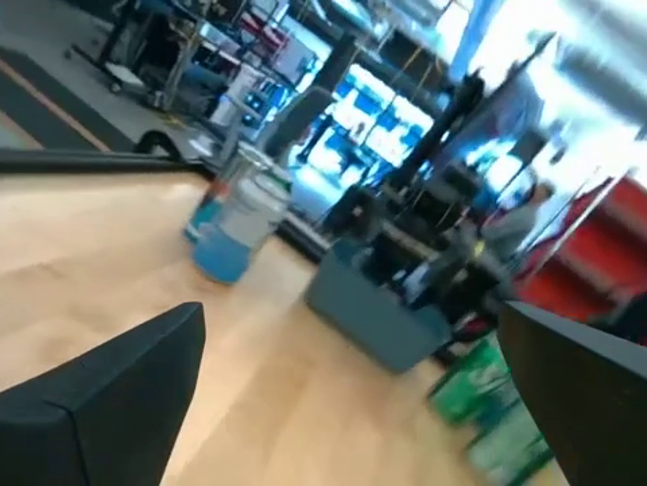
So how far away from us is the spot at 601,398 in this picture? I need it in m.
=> about 0.074 m
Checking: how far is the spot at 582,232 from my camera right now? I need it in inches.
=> about 98.6 in
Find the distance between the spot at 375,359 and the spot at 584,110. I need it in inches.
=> about 145.2 in
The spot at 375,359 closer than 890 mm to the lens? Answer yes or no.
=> yes
